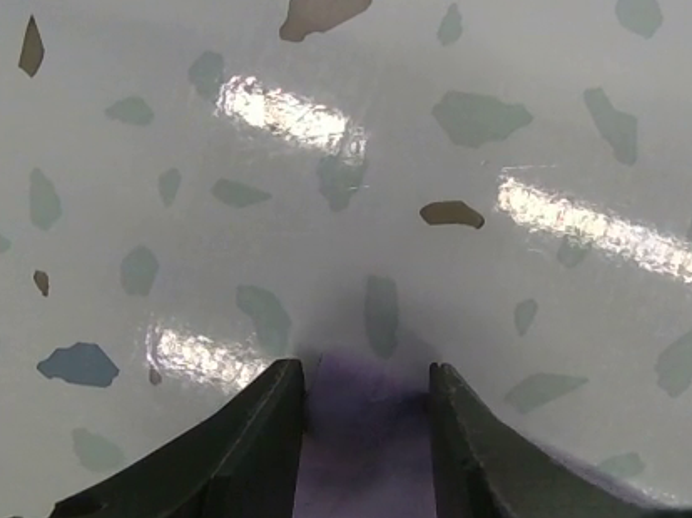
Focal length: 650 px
the depth at point 457,208? Use centimetres. Roughly is fine.
14
What depth would a depth sensor at the camera report for point 415,286? Use centimetres. Roughly is fine.
15
I'd like the distance from the camera to point 595,264. Use centimetres. Roughly is fine.
14
Could you estimate how far point 356,431 is from the camera? Use centimetres. Roughly is fine.
16
Between point 415,286 and point 457,208, how far is it? Use centimetres. Roughly is fine.
2
Please tell me the depth of point 356,156 as seen from the camera. Use centimetres. Roughly is fine.
15
For this image, determine the depth of point 325,415. Use centimetres. Roughly is fine.
16
